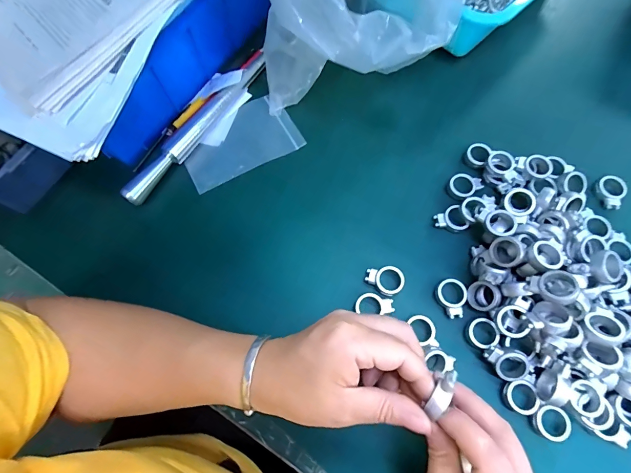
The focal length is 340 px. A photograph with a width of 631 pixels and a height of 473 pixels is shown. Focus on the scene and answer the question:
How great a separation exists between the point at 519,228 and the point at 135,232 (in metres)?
0.40

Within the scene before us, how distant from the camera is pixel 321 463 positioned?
27.1 cm

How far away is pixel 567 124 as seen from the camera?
0.39 metres

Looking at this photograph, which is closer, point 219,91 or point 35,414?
point 35,414

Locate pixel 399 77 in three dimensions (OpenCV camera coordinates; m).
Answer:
(0.092, -0.176, 0.372)

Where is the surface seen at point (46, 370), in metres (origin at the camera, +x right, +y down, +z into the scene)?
(-0.172, 0.086, 0.215)

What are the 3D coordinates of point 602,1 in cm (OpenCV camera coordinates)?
(36.2, -29.7, 42.5)

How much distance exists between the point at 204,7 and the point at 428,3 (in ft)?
0.70

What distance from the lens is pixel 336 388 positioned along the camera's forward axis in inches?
8.00

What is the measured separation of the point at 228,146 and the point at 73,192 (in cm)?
18.0

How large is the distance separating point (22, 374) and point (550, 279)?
1.223 feet

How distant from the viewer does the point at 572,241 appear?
293mm

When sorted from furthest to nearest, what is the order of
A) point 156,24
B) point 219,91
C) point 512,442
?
point 219,91
point 156,24
point 512,442

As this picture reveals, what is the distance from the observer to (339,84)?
36.3 centimetres

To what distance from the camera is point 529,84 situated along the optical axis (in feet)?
1.34

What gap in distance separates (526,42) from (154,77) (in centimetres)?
43.5

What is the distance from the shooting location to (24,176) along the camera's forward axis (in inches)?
12.72

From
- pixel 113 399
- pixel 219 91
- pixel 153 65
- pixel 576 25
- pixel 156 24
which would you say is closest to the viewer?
pixel 113 399

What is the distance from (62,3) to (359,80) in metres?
0.28

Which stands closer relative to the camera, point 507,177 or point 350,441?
point 350,441

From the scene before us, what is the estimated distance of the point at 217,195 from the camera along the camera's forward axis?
0.35 m

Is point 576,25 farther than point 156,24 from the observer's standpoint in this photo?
Yes

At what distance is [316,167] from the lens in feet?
1.19
